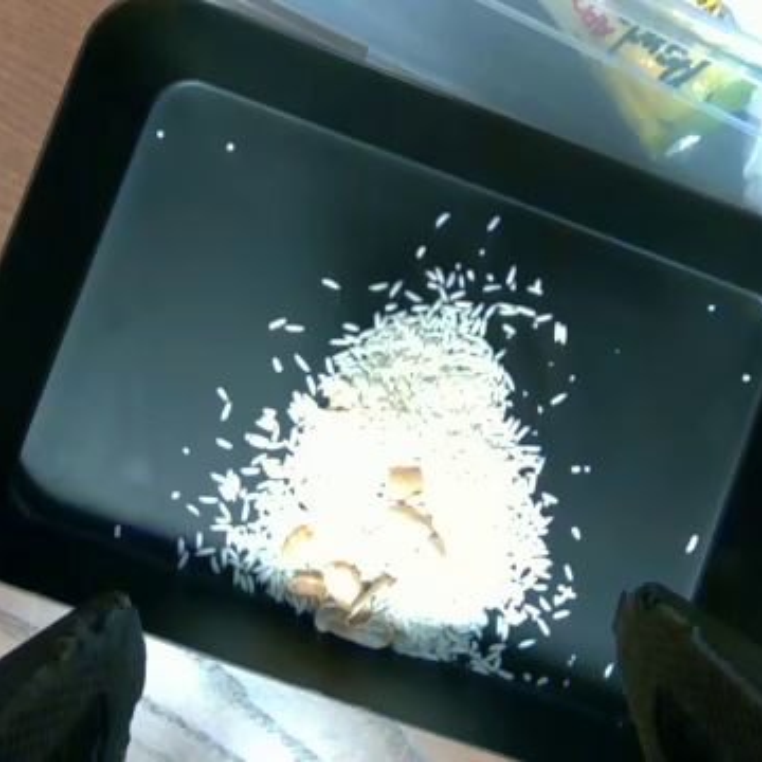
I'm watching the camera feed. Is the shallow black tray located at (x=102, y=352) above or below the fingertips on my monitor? Above.
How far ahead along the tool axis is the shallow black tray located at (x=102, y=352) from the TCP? Approximately 0.152 meters.
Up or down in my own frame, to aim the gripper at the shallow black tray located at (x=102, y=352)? Down.
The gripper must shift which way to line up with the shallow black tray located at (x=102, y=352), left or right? Left.
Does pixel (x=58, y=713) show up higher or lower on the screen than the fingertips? Lower.
